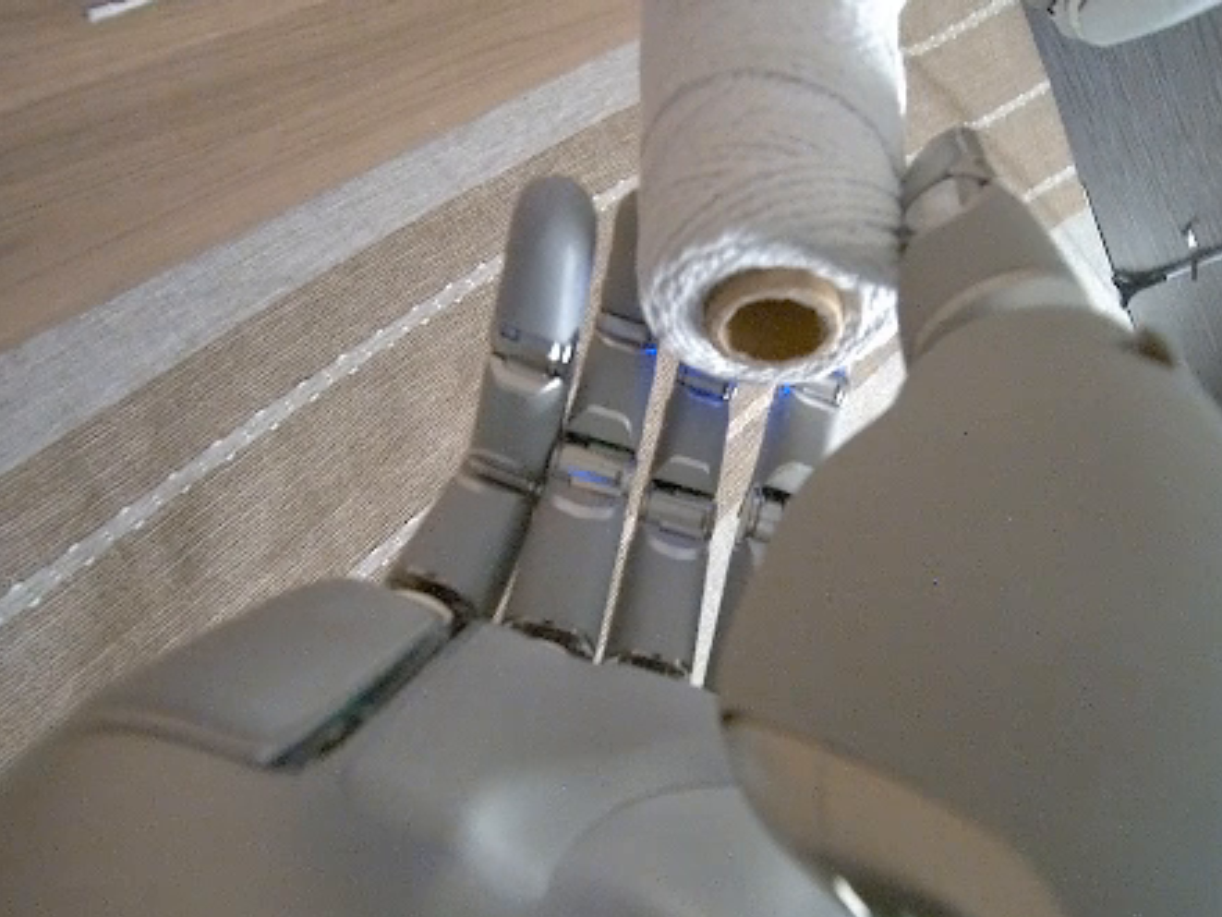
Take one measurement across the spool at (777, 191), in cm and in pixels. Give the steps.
Actual size ≈ 4.3 cm
Opposite edges: (638, 191), (901, 191)
Size in the image = 901 − 638 = 263 px
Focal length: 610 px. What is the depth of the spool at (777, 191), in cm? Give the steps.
Distance from the camera = focal length × actual size / size in the image = 610 × 4.3 / 263 = 10.0 cm
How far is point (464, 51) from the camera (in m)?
0.381
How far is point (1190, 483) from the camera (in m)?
0.053
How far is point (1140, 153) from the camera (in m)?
1.507
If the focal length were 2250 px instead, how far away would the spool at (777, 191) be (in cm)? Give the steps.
Distance from the camera = focal length × actual size / size in the image = 2250 × 4.3 / 263 = 36.8 cm
